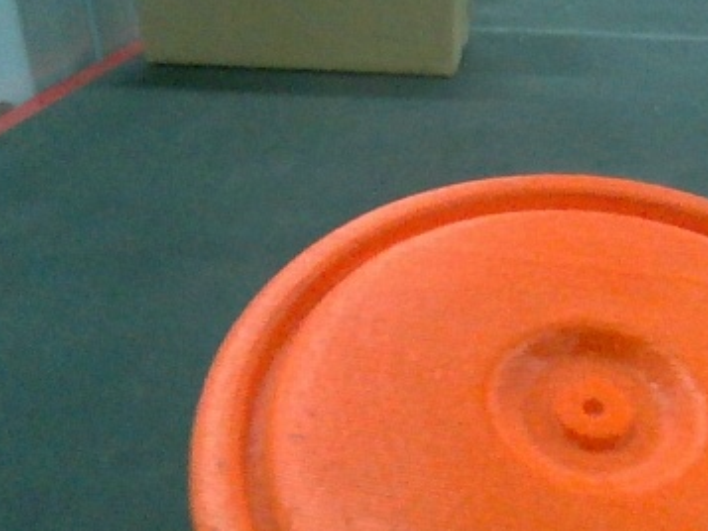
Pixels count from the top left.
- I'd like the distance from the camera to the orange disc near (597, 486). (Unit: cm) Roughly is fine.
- ~6 centimetres
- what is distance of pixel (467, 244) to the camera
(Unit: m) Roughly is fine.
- ~0.07 metres
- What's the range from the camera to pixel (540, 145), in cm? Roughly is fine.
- ~91 centimetres
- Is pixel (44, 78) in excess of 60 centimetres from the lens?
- yes
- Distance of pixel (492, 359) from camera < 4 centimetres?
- no
